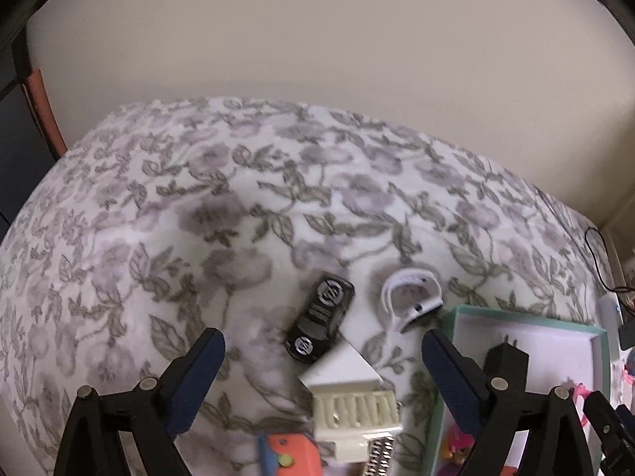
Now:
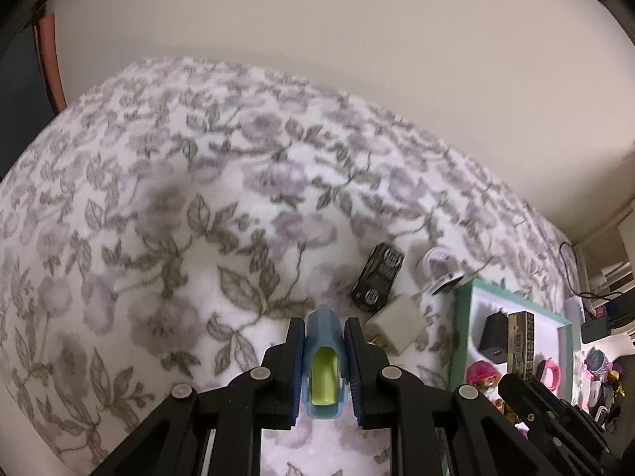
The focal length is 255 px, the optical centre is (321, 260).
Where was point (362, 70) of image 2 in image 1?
[319, 75]
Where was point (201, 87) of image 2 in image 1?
[161, 129]
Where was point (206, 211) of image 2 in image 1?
[144, 258]
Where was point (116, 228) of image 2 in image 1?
[78, 281]
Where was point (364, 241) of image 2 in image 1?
[306, 273]
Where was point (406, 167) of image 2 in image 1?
[371, 172]
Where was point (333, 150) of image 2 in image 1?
[280, 170]
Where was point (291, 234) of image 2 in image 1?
[220, 276]
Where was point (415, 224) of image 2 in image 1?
[379, 242]
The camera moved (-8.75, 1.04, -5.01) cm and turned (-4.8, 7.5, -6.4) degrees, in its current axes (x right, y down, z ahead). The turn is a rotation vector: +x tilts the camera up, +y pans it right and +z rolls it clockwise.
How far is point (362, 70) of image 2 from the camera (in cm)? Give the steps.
In image 1: (319, 75)
Lens distortion: too large to triangulate
Estimated depth: about 37.3 cm
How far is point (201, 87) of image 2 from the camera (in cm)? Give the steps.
In image 1: (161, 129)
Lens distortion: too large to triangulate
Estimated depth: about 33.9 cm
